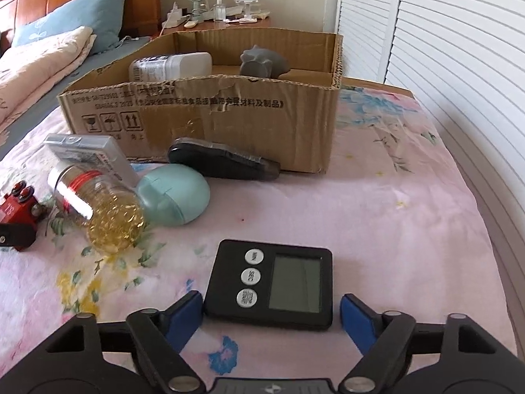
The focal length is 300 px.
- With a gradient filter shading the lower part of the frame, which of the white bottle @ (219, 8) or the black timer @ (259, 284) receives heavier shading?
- The black timer.
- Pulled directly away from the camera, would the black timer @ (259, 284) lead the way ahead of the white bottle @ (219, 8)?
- No.
